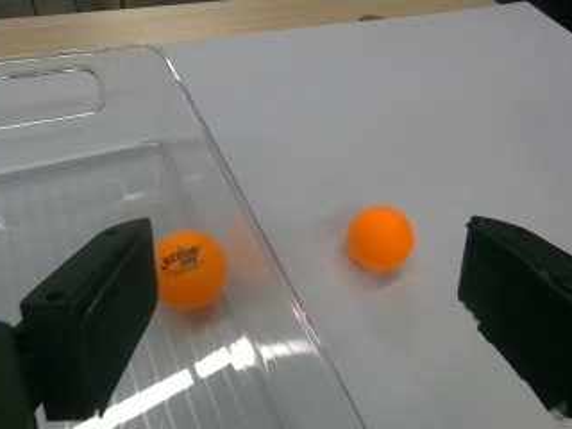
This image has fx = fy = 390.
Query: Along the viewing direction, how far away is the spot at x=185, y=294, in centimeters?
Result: About 18.5 centimeters.
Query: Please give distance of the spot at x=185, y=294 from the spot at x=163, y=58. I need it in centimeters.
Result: approx 13.0 centimeters
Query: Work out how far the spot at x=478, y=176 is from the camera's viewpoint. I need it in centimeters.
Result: Somewhere near 32.7 centimeters.
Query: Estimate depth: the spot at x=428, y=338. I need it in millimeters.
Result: Somewhere near 232 millimeters.
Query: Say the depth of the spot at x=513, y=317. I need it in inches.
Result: 3.1 inches from the camera.
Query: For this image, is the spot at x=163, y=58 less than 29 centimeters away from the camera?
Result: Yes
